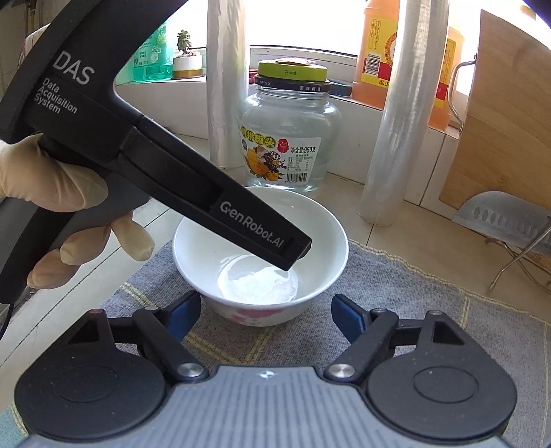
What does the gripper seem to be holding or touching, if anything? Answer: Seemingly the white bowl
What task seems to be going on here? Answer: A black gripper device seems to be reaching for a piece of tableware on a cloth by a window.
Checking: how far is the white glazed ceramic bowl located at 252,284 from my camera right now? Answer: The white glazed ceramic bowl located at 252,284 appears at a camera distance of 7.5 inches.
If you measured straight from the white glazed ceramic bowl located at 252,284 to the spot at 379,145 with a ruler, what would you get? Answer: As the crow flies, the white glazed ceramic bowl located at 252,284 to the spot at 379,145 is 7.1 inches.
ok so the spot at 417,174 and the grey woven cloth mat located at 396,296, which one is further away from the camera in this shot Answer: Ranking the spot at 417,174 and the grey woven cloth mat located at 396,296 by depth, the farther comes out as the spot at 417,174.
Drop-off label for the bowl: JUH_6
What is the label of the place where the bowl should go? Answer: JUH_6
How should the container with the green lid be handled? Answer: Grip its sides gently and keep it upright
